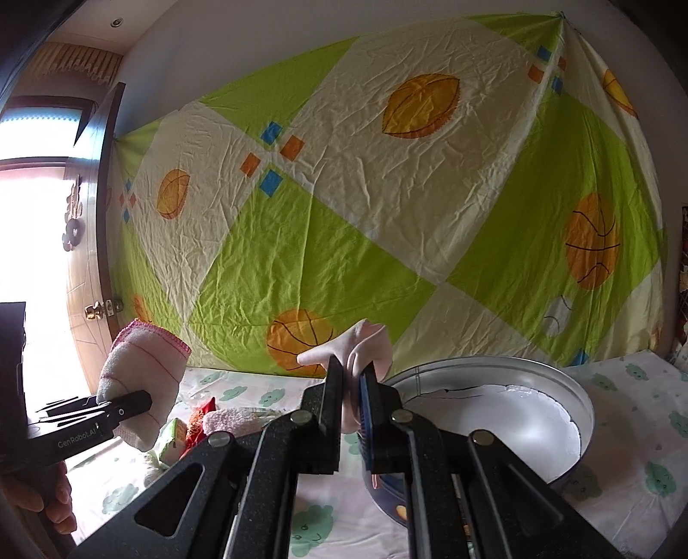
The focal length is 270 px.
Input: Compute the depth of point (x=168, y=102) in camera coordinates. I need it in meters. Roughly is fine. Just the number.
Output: 0.47
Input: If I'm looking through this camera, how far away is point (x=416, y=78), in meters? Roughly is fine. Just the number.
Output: 0.32
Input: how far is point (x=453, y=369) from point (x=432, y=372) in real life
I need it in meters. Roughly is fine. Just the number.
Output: 0.03
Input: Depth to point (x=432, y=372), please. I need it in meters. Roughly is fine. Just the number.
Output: 0.37
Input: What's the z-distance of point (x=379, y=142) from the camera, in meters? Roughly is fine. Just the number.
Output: 0.36
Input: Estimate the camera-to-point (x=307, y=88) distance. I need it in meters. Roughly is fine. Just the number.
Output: 0.37
